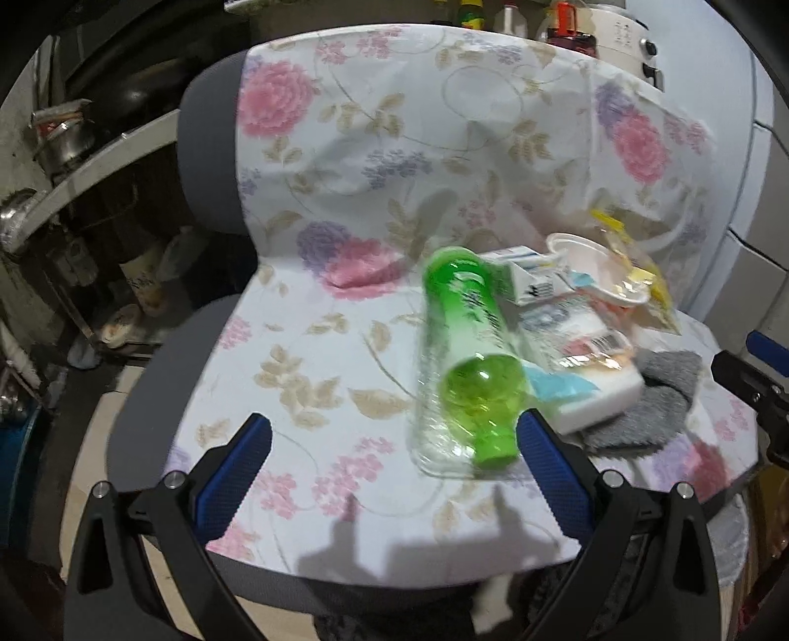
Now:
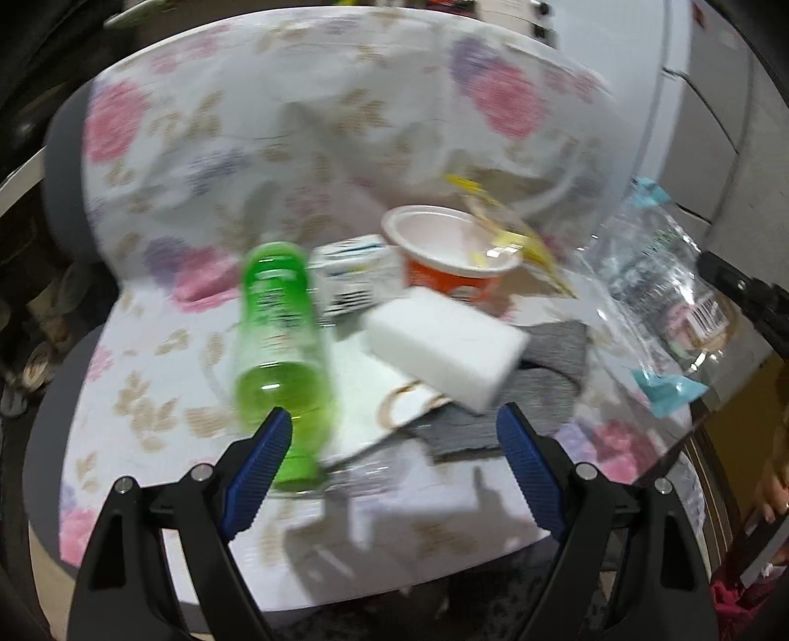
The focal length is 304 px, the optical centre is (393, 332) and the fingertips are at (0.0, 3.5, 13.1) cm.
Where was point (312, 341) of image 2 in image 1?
[510, 341]
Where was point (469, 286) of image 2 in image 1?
[612, 312]
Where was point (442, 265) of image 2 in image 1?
[597, 291]
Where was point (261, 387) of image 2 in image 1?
[473, 376]
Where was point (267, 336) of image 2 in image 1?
[481, 330]
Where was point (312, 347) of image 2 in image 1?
[511, 346]
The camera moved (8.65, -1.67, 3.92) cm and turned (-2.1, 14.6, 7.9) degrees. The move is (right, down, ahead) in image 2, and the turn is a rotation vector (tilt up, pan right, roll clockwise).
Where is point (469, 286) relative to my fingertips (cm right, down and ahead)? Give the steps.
Match in image 1: (612, 312)
Lens distortion: too large to triangulate
Depth ≈ 27.6 cm
Right of the camera ≈ 7.0 cm
Down from the camera ≈ -4.3 cm
From the fingertips = (right, down, depth) - fingertips = (7.0, -4.3, 27.6) - (0.0, 3.5, 13.1) = (7.0, -7.8, 14.5) cm
Between the fingers? no
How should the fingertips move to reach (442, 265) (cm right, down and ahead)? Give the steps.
Match in image 1: (597, 291)
Lens distortion: too large to triangulate
Depth ≈ 25.7 cm
Right of the camera = (x - centre x) · depth / focal length = (442 - 393) · 25.7 / 304 = 4.1 cm
Down from the camera = (y - centre y) · depth / focal length = (265 - 332) · 25.7 / 304 = -5.7 cm
From the fingertips = (right, down, depth) - fingertips = (4.1, -5.7, 25.7) - (0.0, 3.5, 13.1) = (4.1, -9.2, 12.6) cm
Between the fingers? no
